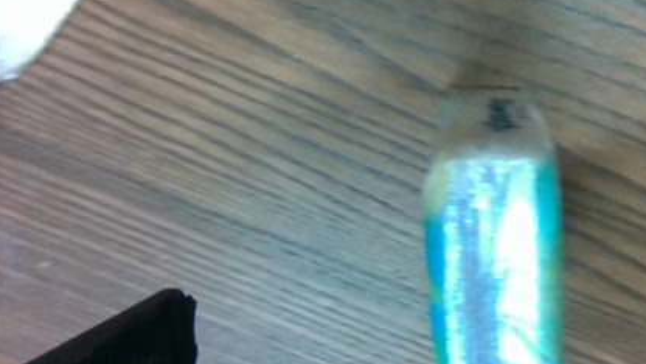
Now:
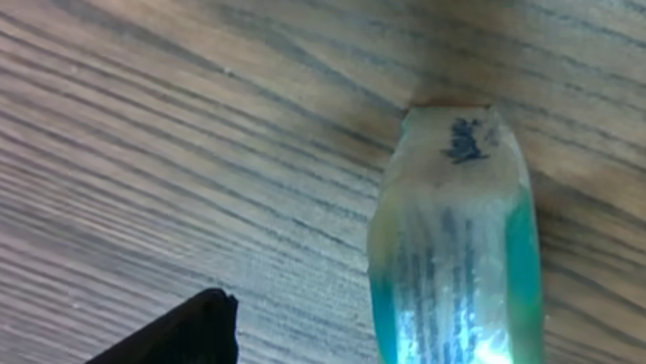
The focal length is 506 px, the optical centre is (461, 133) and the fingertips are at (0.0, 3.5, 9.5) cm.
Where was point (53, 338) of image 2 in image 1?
[141, 284]
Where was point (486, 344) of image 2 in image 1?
[517, 274]
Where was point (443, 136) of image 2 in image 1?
[481, 111]
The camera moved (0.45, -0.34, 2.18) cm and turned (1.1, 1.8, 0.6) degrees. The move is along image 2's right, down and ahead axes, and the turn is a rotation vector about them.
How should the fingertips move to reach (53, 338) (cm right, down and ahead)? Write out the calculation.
Same point in image 1: (141, 284)
Lens distortion: small
With the camera's turn undone = (141, 284) rotated by (-1.1, -1.8, -0.6) degrees = (118, 301)
Parallax in x = 118 − 53 = 65 px
Pixels from centre = 118 − 461 = -343 px
Depth = (focal length × move right − pixels from centre × move ahead) ÷ parallax = (506 × 0.45 − (-343) × 2.18) ÷ 65 = (227.7 − (-747.74)) ÷ 65 = 975.44 ÷ 65 = 15.0 cm
Right of the camera ≈ -12.3 cm
Down from the camera ≈ 6.2 cm
From the fingertips = (right, down, depth) − fingertips = (-12.3, 6.2, 15.0) − (0.0, 3.5, 9.5) = (-12.3, 2.7, 5.5) cm
Between the fingers? no
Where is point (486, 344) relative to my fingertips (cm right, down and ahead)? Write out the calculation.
Same point in image 1: (517, 274)
Lens distortion: small
With the camera's turn undone = (517, 274) rotated by (-1.1, -1.8, -0.6) degrees = (503, 284)
Parallax in y = 284 − 344 = -60 px
Pixels from centre = 284 − 133 = 151 px
Depth = (focal length × move down − pixels from centre × move ahead) ÷ parallax = (506 × (-0.34) − 151 × 2.18) ÷ (-60) = (-172.04 − 329.18) ÷ (-60) = -501.22 ÷ (-60) = 8.4 cm
Right of the camera = (x − centre x) × depth ÷ focal length = (486 − 461) × 8.4 ÷ 506 = 0.4 cm
Down from the camera = (y − centre y) × depth ÷ focal length = (344 − 133) × 8.4 ÷ 506 = 3.5 cm
From the fingertips = (right, down, depth) − fingertips = (0.4, 3.5, 8.4) − (0.0, 3.5, 9.5) = (0.4, 0.0, -1.1) cm
Between the fingers? yes
